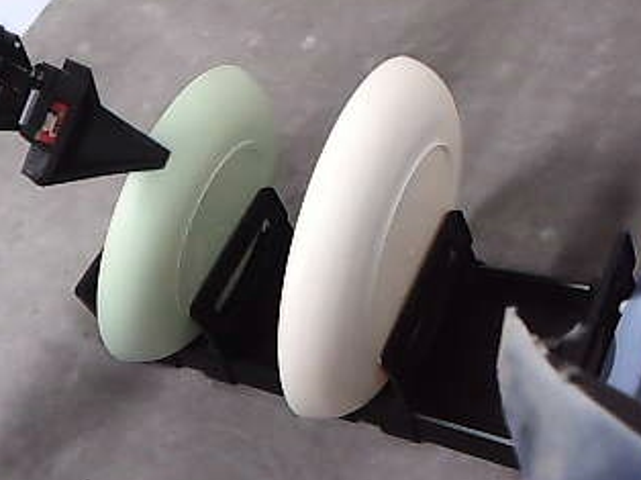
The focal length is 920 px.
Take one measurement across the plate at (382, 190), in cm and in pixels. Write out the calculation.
Actual size: about 17.5 cm
Opposite edges: (296, 411), (431, 69)
Apparent size = sqrt((431 - 296)^2 + (411 - 69)^2) = 368 px
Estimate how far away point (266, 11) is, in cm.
90.5
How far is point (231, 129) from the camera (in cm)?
51.1
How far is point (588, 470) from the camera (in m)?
0.109
